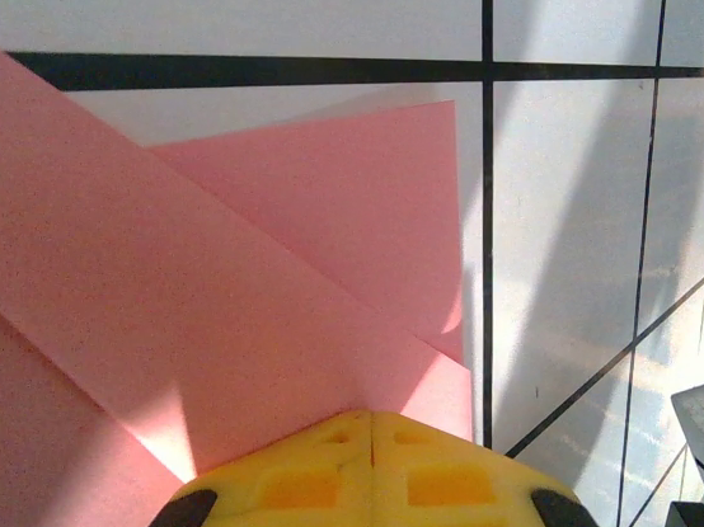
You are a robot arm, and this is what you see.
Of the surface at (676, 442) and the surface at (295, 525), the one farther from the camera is the surface at (676, 442).
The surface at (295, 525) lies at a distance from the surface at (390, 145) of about 61 millimeters.
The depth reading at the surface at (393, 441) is 78 millimeters.
